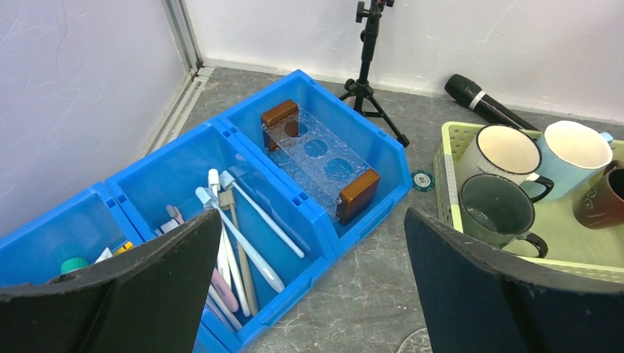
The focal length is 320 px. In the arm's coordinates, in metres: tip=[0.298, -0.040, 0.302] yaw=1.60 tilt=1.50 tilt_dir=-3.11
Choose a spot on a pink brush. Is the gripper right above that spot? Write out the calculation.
Pink brush: pixel (224, 292)
Spot straight below the gripper: (303, 330)
Offset right in the image ~ -0.098 m
Offset up in the image ~ 0.038 m
Image right, in the arm's axes = (cos(yaw), sin(yaw)) = (cos(1.60), sin(1.60)) = (-0.029, 1.000)
Image up, in the arm's axes = (-sin(yaw), cos(yaw)) = (-1.000, -0.029)
Move = offset right * image right + offset up * image up = -0.098 * (-0.029, 1.000) + 0.038 * (-1.000, -0.029) = (-0.035, -0.099) m
New position = tip + move = (0.298, -0.040) + (-0.035, -0.099) = (0.263, -0.139) m
Length of the move = sqrt((-0.035)**2 + (-0.099)**2) = 0.105 m
Lined up (within 0.02 m)? 0.105 >= 0.02, so no
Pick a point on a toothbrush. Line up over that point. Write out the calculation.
Toothbrush: pixel (204, 194)
Spot straight below the gripper: (303, 330)
Offset right in the image ~ -0.138 m
Offset up in the image ~ 0.161 m
Image right, in the arm's axes = (cos(yaw), sin(yaw)) = (cos(1.60), sin(1.60)) = (-0.029, 1.000)
Image up, in the arm's axes = (-sin(yaw), cos(yaw)) = (-1.000, -0.029)
Move = offset right * image right + offset up * image up = -0.138 * (-0.029, 1.000) + 0.161 * (-1.000, -0.029) = (-0.157, -0.143) m
New position = tip + move = (0.298, -0.040) + (-0.157, -0.143) = (0.141, -0.183) m
Length of the move = sqrt((-0.157)**2 + (-0.143)**2) = 0.212 m
Lined up to begin with (within 0.02 m)? 0.212 >= 0.02, so no
